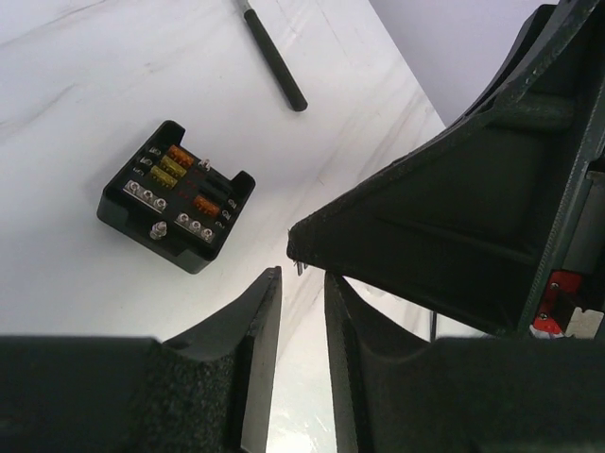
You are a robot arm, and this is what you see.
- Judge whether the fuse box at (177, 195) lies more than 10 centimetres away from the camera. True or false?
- true
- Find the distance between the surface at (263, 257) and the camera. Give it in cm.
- 32.2 centimetres
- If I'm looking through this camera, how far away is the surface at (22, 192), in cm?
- 23.8 centimetres
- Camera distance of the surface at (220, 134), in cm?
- 35.0 centimetres
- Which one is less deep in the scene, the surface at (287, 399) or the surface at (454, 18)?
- the surface at (287, 399)
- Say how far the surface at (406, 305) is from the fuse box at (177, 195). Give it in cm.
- 26.6 centimetres
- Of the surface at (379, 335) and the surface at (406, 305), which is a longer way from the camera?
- the surface at (406, 305)
